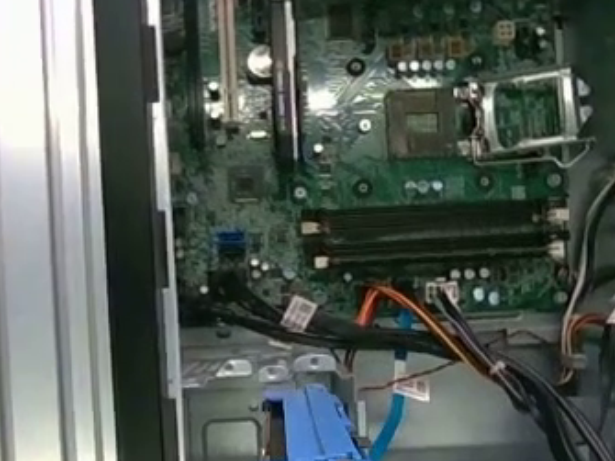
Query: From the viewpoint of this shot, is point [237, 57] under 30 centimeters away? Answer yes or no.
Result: No.
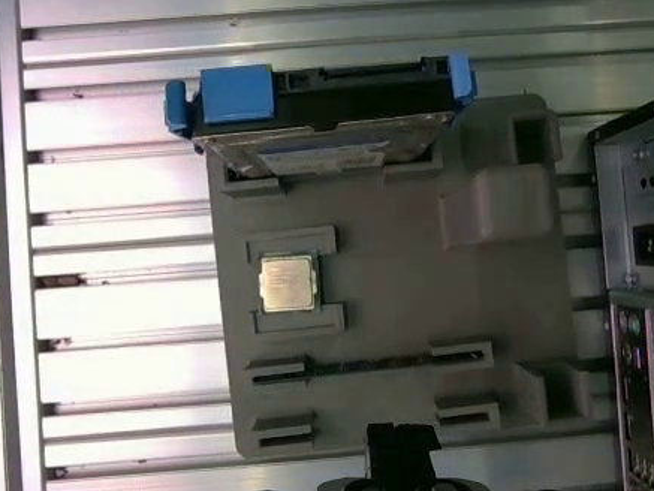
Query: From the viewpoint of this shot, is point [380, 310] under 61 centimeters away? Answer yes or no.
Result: Yes.
